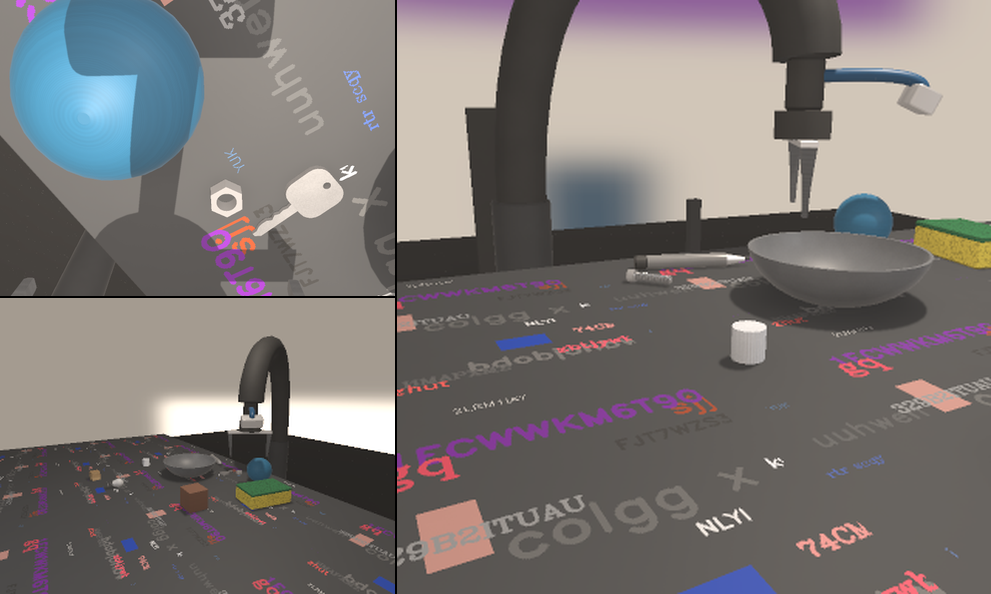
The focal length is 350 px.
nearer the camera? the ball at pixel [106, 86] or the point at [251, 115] The ball at pixel [106, 86].
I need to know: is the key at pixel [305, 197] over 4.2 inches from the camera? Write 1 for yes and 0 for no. 1
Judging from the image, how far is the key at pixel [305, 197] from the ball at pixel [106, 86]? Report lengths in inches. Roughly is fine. 5 inches.
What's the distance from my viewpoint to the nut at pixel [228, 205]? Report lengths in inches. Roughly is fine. 7 inches.
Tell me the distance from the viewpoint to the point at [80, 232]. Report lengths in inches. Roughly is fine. 48 inches.
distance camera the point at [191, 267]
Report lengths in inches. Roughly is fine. 8 inches.
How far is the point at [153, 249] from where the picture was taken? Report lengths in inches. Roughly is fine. 8 inches.
